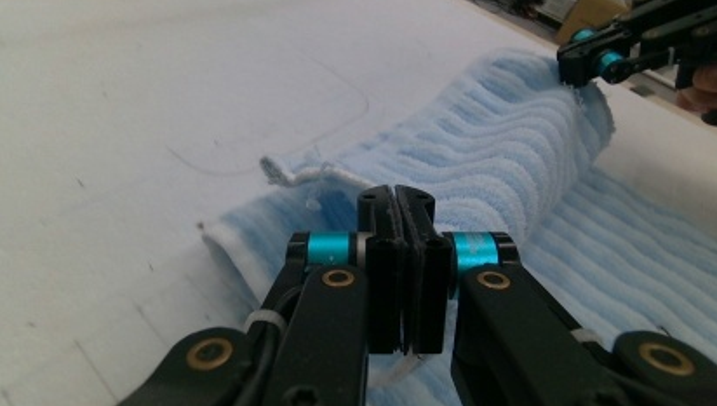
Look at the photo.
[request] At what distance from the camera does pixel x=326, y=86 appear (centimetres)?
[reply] Close to 27.8 centimetres.
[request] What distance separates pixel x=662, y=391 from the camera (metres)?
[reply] 0.051 metres or so.
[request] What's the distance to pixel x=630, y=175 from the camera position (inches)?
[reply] 12.0 inches or so.
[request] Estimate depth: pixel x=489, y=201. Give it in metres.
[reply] Its depth is about 0.169 metres.
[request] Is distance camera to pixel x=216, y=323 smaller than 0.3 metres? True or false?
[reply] True.
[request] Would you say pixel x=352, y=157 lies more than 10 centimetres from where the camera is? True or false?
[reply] True.
